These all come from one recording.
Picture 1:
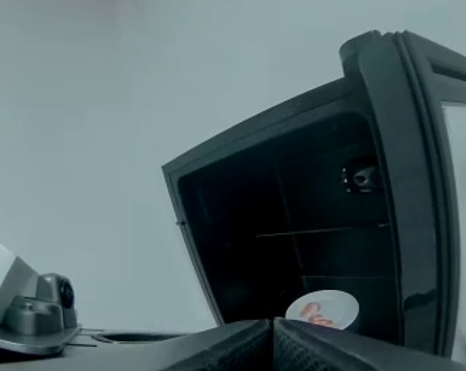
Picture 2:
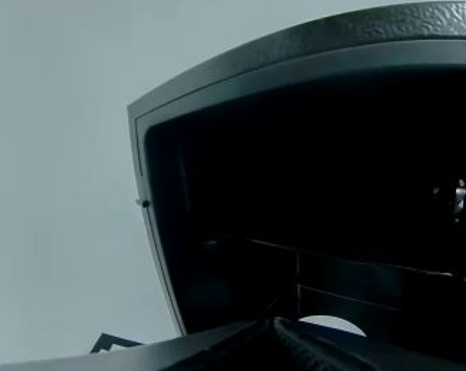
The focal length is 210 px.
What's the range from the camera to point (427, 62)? roughly 0.068 m
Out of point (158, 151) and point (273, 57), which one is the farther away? point (158, 151)
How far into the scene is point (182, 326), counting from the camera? roughly 0.259 m
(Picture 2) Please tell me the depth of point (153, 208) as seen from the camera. roughly 0.233 m
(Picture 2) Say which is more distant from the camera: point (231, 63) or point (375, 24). point (231, 63)
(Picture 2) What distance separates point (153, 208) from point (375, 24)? roughly 0.241 m
